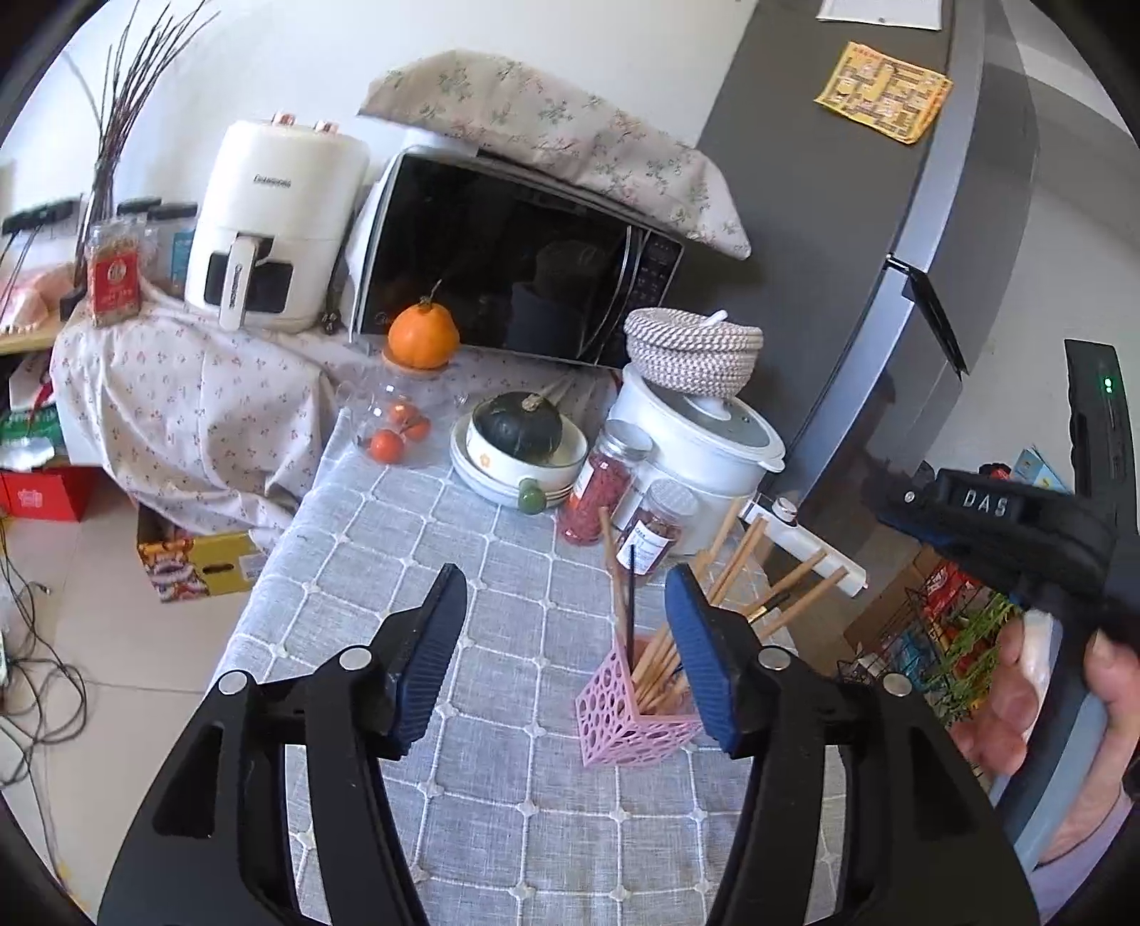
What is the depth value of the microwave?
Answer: ~0.563 m
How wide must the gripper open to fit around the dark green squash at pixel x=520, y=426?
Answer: ~0.109 m
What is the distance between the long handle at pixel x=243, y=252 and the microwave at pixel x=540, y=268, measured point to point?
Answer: ~0.397 m
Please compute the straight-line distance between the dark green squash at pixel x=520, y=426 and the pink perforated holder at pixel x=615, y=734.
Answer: ~0.354 m
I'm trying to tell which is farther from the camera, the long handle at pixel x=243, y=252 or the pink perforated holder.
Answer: The long handle
